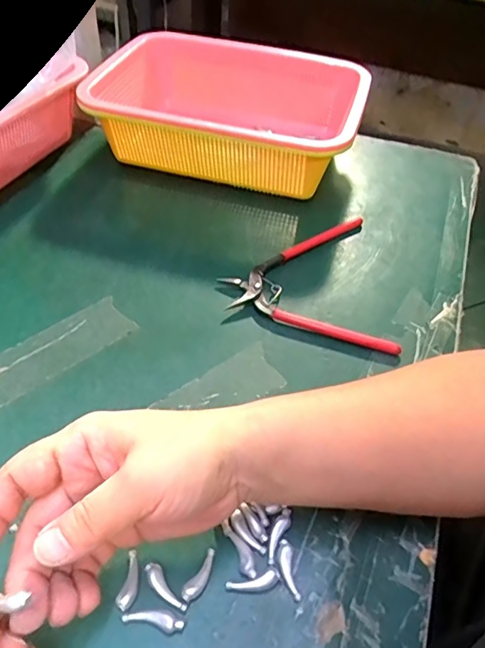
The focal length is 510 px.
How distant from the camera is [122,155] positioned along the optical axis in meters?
0.516

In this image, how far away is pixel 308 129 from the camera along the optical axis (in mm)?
577

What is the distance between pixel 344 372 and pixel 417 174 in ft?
0.980

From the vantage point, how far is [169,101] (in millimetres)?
608

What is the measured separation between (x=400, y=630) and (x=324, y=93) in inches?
19.88

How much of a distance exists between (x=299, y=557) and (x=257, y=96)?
0.479 metres

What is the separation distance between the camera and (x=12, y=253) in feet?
1.445

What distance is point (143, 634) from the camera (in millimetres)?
256

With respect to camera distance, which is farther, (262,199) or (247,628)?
(262,199)

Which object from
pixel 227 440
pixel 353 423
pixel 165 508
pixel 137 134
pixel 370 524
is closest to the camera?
pixel 165 508

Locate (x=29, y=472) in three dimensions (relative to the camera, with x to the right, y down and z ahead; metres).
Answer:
(-0.096, 0.067, 0.231)

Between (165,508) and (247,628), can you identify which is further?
(247,628)

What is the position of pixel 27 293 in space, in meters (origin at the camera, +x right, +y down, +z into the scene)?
(-0.173, -0.024, 0.410)

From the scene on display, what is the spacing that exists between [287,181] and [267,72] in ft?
0.498

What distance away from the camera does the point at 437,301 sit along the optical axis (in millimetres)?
426

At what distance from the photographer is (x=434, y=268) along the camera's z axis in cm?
45.6

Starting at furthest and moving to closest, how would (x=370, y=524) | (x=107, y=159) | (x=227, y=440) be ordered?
1. (x=107, y=159)
2. (x=370, y=524)
3. (x=227, y=440)

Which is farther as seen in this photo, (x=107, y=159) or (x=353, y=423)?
(x=107, y=159)

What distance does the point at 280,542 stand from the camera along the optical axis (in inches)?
11.27

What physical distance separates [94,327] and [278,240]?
7.20 inches

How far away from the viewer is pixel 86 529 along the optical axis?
0.217 metres

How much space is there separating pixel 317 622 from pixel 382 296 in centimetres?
25.6

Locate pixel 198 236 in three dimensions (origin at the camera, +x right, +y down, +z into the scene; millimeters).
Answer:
(-41, -81, 469)
